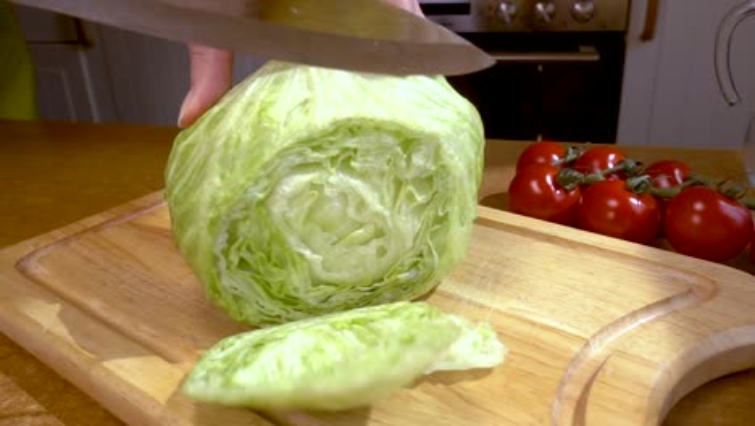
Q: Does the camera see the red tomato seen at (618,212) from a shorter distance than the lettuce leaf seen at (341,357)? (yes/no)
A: no
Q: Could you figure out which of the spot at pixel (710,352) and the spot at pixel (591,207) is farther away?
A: the spot at pixel (591,207)
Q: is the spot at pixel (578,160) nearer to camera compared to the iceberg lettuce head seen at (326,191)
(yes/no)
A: no
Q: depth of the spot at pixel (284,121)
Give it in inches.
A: 17.5 in
